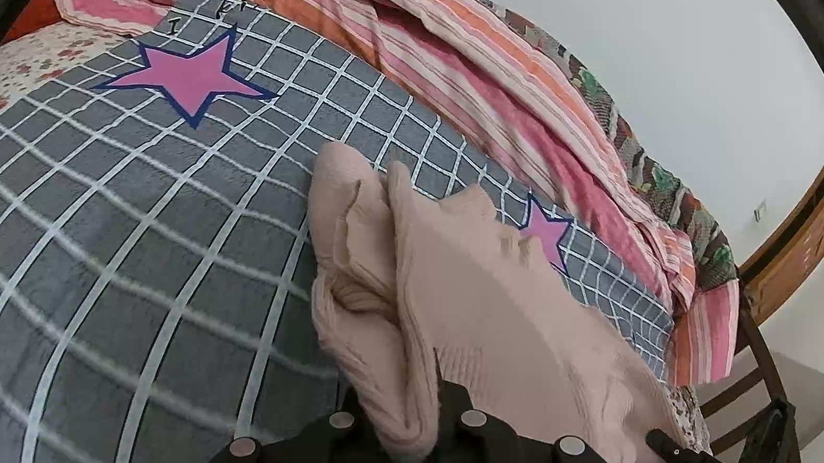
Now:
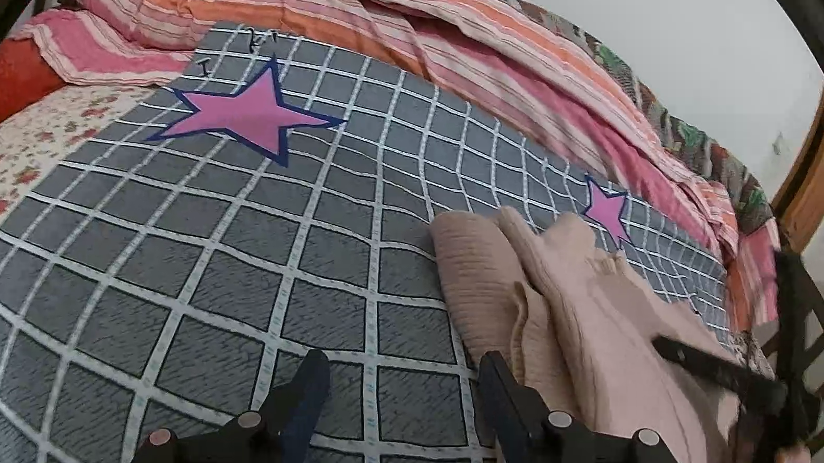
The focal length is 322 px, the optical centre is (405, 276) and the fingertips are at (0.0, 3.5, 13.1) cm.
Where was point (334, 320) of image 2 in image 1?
[163, 270]
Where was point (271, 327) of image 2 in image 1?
[111, 263]
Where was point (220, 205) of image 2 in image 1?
[119, 154]
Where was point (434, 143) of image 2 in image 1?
[361, 130]
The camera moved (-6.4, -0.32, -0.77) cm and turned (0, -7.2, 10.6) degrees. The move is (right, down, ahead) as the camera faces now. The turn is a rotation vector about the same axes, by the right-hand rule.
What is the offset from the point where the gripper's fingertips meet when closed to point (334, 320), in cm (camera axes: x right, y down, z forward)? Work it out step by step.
Same point in image 1: (163, 270)
Lens distortion: too large to triangulate
Estimated depth ≈ 13.7 cm
Right of the camera = (x − centre x) × depth ÷ focal length = (334 − 405) × 13.7 ÷ 322 = -3.0 cm
Down from the camera = (y − centre y) × depth ÷ focal length = (320 − 276) × 13.7 ÷ 322 = 1.9 cm
Offset = (right, down, depth) − fingertips = (-3.0, 1.9, 13.7) − (0.0, 3.5, 13.1) = (-3.0, -1.6, 0.6) cm
If I closed now, would that point be between the fingertips? maybe
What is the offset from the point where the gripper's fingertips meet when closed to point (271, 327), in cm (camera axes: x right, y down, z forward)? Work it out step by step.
Same point in image 1: (111, 263)
Lens distortion: too large to triangulate
Estimated depth ≈ 12.2 cm
Right of the camera ≈ -5.4 cm
Down from the camera ≈ 2.1 cm
Offset = (right, down, depth) − fingertips = (-5.4, 2.1, 12.2) − (0.0, 3.5, 13.1) = (-5.4, -1.4, -0.9) cm
If I closed now, would that point be between the fingertips? no
